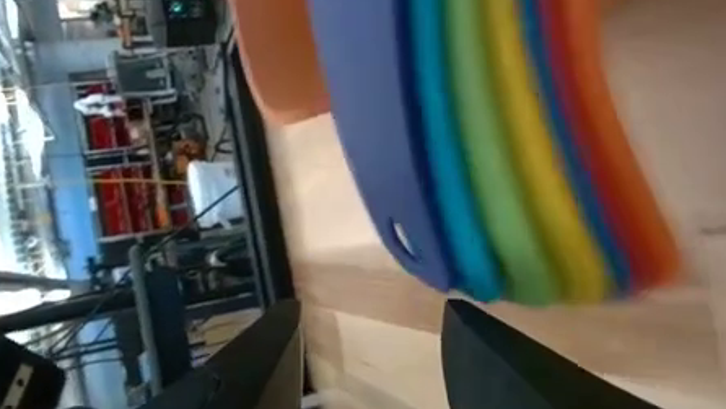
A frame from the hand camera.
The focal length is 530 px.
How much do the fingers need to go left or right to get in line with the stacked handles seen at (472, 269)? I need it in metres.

0.016 right

